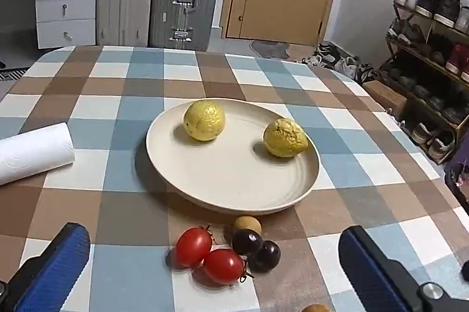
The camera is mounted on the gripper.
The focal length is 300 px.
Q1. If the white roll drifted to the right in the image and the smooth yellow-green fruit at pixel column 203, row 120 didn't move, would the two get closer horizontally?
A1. yes

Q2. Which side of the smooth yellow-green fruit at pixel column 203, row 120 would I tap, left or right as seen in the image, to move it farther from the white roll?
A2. left

